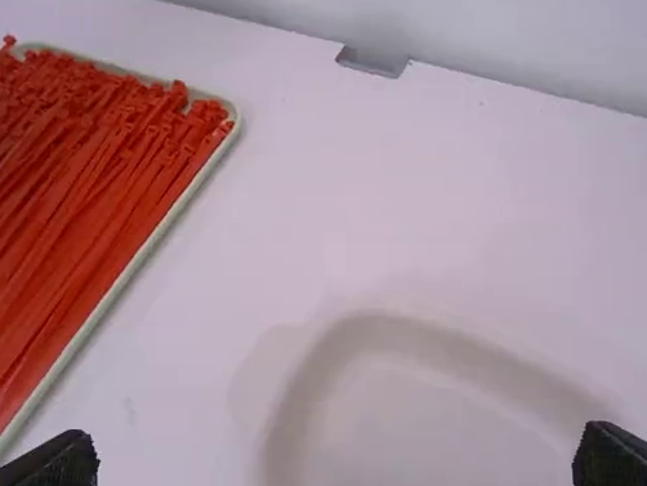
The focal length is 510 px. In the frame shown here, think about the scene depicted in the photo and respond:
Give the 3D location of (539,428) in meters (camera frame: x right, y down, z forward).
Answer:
(0.125, 0.107, 0.283)

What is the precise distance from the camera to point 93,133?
1.398ft

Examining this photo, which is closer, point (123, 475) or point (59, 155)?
point (123, 475)

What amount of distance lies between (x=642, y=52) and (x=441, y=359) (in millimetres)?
306

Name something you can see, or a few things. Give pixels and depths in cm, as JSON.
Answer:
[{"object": "pale flat tray", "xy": [93, 321], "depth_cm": 33.3}, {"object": "small grey bracket", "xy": [371, 61], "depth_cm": 48.6}, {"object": "small white bowl", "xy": [423, 445], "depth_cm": 28.3}]

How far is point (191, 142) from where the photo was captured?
0.42 m

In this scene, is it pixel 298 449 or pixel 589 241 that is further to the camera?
pixel 589 241

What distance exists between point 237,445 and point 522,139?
0.32m

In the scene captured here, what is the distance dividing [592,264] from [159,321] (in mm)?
300

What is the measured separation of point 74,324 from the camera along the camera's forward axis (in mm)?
333

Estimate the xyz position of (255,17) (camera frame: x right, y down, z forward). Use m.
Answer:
(-0.071, -0.236, 0.543)

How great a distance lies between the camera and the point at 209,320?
33.9cm

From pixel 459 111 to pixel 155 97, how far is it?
0.26 meters

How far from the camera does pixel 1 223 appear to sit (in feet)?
1.24

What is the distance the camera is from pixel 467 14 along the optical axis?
44.4cm

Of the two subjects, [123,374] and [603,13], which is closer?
[123,374]

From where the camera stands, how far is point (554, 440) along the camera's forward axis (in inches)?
10.95

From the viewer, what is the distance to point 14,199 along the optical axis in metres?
0.39
